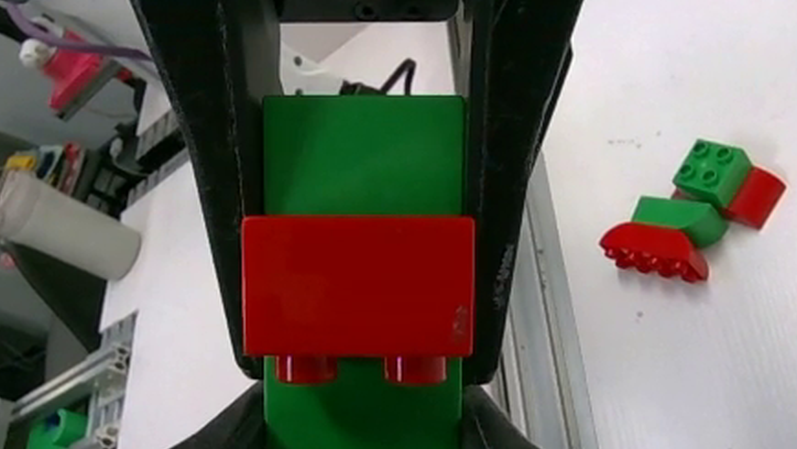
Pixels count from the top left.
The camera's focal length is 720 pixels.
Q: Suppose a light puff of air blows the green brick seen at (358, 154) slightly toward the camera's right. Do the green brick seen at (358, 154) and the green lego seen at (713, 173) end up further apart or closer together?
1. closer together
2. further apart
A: 1. closer together
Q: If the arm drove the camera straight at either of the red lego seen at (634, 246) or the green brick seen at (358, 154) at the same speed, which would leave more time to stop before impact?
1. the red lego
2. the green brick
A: 1. the red lego
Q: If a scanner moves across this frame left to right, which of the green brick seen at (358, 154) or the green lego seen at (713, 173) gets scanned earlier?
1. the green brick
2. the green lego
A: 1. the green brick
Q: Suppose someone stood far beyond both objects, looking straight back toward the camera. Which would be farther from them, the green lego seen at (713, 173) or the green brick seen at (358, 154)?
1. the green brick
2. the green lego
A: 1. the green brick
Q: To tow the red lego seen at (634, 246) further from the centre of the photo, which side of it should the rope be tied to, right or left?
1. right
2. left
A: 1. right
